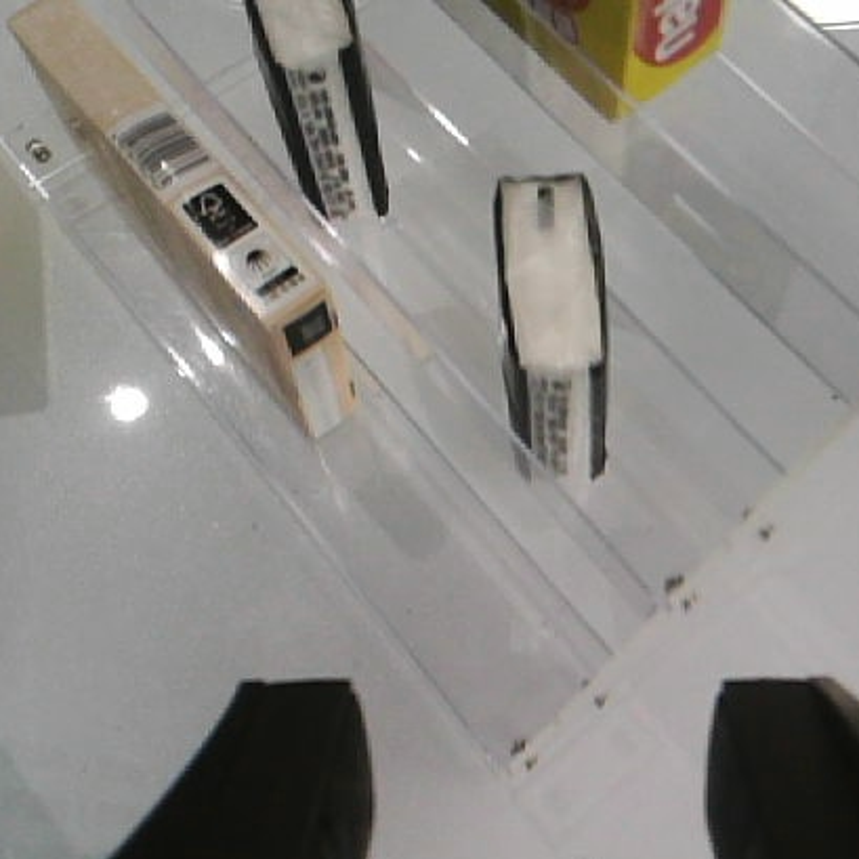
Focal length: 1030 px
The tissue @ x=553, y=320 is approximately 2.5 cm in width.
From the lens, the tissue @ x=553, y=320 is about 24.7 cm away.
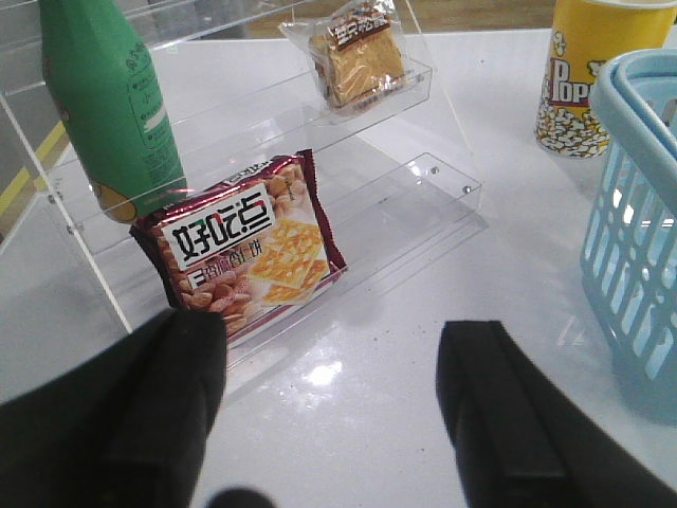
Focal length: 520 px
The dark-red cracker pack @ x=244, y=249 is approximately 13.8 cm in width.
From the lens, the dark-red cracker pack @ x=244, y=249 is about 38.4 cm away.
